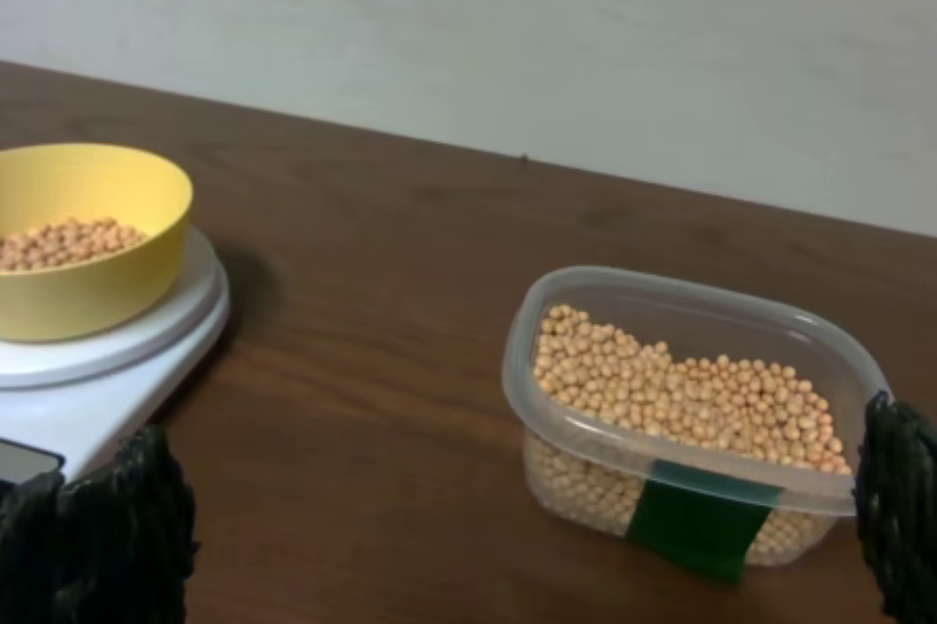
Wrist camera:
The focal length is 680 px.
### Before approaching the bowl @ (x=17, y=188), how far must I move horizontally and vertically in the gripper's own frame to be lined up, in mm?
246 mm to the left, 42 mm down

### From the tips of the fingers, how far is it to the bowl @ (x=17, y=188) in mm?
~350 mm

